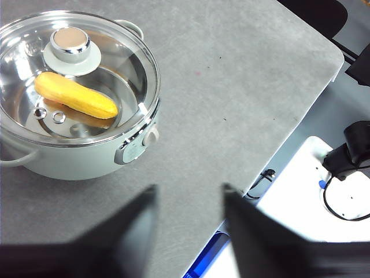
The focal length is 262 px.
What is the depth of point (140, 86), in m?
0.452
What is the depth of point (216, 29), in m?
0.709
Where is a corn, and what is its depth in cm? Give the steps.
Location: (76, 96)
Edge pixels: (71, 109), (80, 84)
Size in the image = √((80 − 71)² + (109 − 84)²) = 27 px
Real size ≈ 4.3 cm
Depth = focal length × real size / size in the image = 262 × 4.3 / 27 = 41.7 cm
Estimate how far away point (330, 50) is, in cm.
79.5
